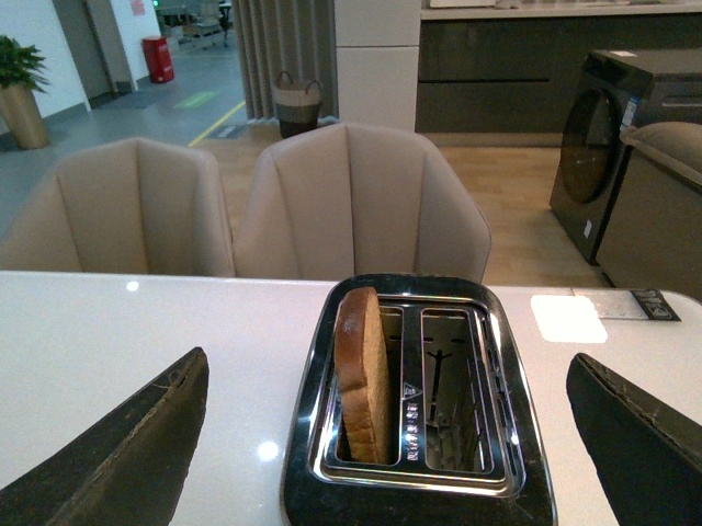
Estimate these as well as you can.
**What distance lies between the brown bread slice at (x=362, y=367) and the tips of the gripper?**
It measures 17.6 cm.

